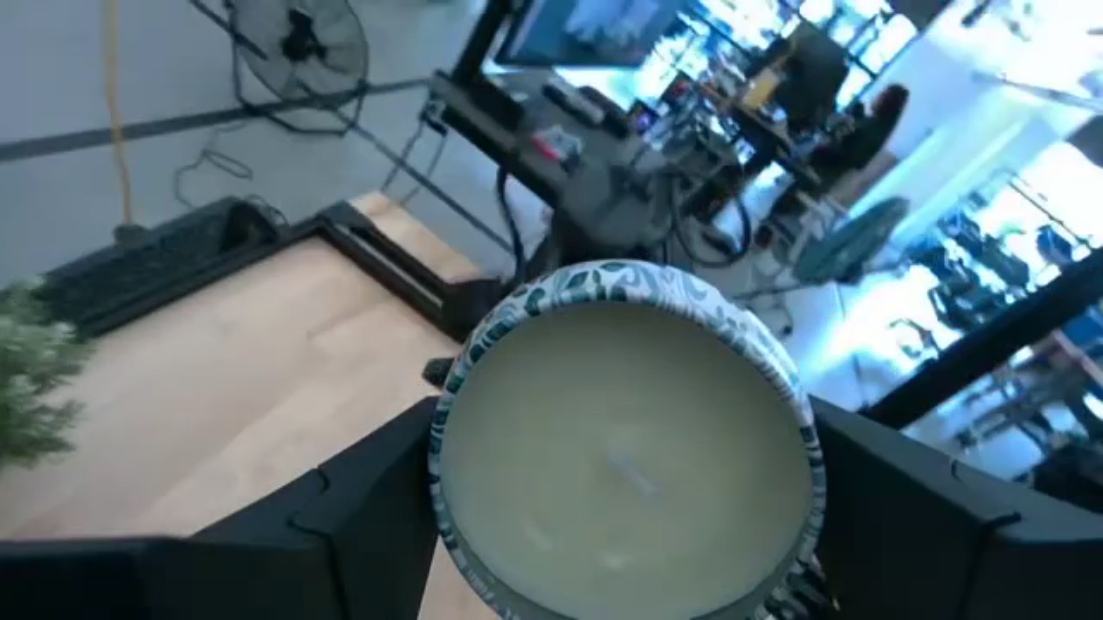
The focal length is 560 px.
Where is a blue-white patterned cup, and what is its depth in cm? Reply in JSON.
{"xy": [623, 438], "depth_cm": 8.9}
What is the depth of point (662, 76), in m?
3.742
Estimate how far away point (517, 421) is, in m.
0.089
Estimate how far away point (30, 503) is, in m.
0.417
